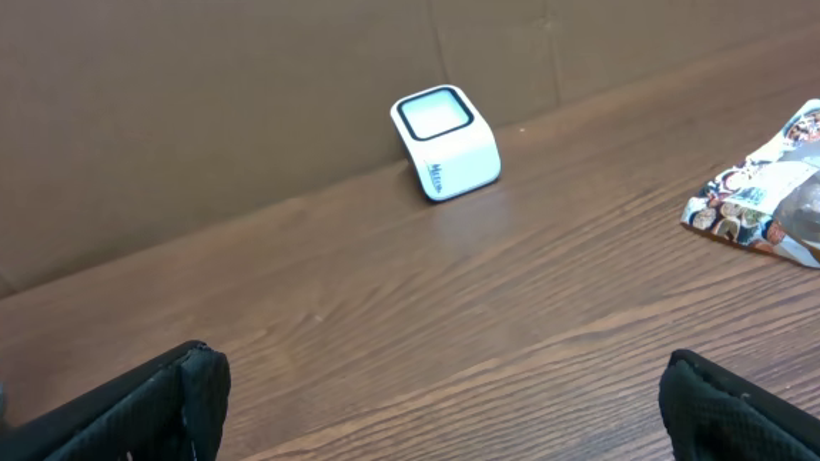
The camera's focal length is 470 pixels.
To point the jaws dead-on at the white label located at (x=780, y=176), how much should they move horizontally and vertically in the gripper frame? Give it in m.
right 0.244 m / down 0.053 m
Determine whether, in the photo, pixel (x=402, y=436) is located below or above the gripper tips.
below
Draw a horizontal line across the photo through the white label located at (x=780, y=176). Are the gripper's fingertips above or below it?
below
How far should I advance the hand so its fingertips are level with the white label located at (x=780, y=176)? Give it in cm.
23.3 cm
